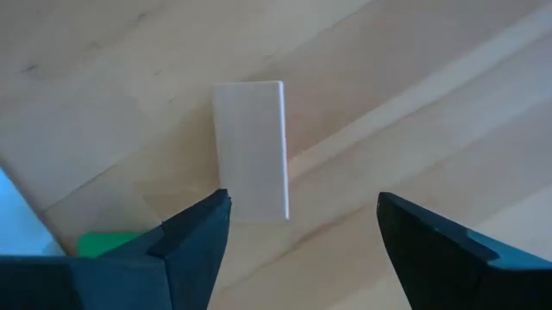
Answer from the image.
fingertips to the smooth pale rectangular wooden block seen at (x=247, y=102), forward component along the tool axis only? 2.3 cm
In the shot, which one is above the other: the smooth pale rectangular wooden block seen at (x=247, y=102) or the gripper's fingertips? the smooth pale rectangular wooden block seen at (x=247, y=102)
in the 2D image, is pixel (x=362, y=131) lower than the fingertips no
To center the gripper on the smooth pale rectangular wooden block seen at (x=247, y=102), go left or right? left
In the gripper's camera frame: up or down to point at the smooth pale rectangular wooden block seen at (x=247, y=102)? up
